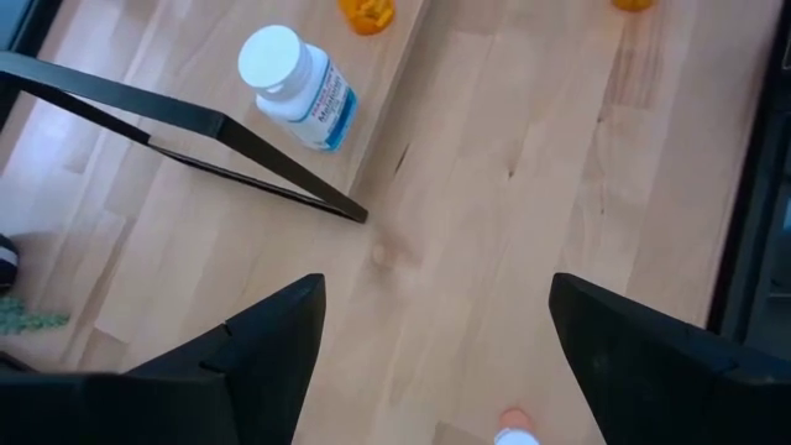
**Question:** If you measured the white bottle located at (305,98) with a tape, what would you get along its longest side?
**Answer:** ~8.5cm

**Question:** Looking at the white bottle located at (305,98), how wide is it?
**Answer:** ~5.1cm

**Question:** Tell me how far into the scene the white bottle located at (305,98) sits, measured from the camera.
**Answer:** ~24.1cm

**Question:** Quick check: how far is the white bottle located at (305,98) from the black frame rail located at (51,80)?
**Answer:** ~12.1cm

